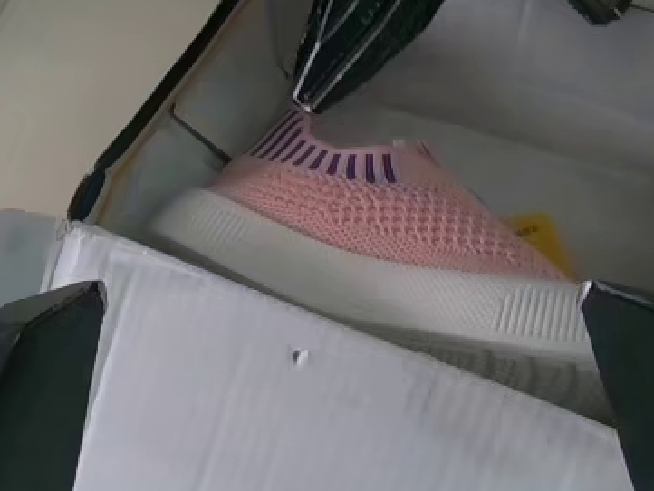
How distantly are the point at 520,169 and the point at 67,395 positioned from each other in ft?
0.68

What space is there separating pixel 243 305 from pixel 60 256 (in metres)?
0.05

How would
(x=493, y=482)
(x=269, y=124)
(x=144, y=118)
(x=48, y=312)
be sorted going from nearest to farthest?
(x=48, y=312) < (x=493, y=482) < (x=144, y=118) < (x=269, y=124)

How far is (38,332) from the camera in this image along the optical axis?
0.08 m

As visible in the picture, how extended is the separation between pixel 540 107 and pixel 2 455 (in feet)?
0.73

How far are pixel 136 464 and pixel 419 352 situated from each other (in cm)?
7.7

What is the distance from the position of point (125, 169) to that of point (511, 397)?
0.393ft

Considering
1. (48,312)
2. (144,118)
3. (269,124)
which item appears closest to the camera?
(48,312)

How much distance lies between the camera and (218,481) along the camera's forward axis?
16.9 cm

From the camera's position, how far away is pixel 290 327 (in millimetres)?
168

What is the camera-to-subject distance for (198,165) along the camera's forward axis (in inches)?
8.91

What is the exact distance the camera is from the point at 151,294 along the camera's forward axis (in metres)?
0.18

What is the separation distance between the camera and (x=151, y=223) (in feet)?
0.67

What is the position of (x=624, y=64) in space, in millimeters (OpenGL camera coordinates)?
(91, 56, -225)

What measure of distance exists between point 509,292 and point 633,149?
0.09 m

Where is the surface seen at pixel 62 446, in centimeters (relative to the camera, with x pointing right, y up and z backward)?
(-3.1, -2.4, -8.1)

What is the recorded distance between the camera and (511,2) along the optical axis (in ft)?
0.73

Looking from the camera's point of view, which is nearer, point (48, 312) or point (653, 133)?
point (48, 312)

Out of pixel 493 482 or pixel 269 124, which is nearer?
pixel 493 482

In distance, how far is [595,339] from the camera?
10.3 cm

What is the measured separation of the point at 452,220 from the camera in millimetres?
199

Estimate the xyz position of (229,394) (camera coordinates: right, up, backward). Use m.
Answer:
(-0.024, -0.036, -0.170)

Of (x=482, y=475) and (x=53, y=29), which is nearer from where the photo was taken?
(x=482, y=475)
